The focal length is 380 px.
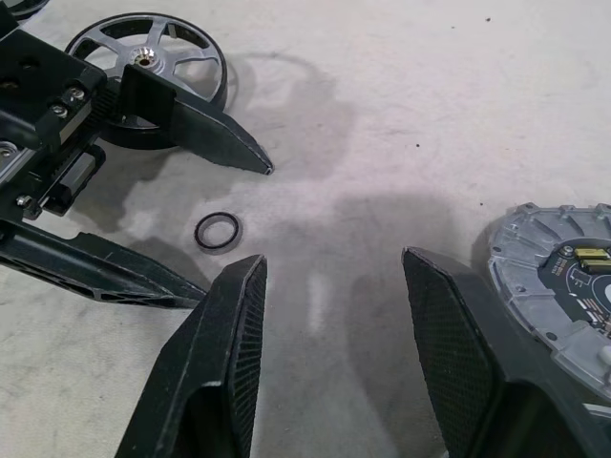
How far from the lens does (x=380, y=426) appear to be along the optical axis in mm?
118

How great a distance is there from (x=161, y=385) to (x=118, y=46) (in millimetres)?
178

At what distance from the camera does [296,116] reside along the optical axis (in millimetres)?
206

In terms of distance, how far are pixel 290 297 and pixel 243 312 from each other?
2.88 inches

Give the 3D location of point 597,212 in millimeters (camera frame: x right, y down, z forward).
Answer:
(110, -6, 138)

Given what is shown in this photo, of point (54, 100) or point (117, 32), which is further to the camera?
point (117, 32)

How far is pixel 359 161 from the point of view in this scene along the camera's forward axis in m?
0.188

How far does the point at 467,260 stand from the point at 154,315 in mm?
125

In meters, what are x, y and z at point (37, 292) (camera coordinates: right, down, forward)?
(-0.104, 0.025, 0.149)

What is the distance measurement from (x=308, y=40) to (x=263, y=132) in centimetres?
8.1

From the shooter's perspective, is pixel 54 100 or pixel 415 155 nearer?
pixel 54 100

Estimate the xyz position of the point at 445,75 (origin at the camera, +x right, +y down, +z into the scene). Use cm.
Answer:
(8.6, -9.1, 22.1)

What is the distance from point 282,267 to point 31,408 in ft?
0.324

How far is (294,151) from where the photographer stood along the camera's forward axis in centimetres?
19.3

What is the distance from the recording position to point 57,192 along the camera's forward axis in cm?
12.9

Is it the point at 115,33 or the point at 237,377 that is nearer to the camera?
the point at 237,377

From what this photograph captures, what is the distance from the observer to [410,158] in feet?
0.617

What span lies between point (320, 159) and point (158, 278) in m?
0.098

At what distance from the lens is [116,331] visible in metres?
0.140

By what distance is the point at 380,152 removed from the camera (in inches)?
7.52

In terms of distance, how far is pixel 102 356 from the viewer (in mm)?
136

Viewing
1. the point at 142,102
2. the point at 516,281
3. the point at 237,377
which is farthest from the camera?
the point at 142,102

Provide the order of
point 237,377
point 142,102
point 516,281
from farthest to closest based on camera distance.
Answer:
point 142,102 > point 516,281 > point 237,377
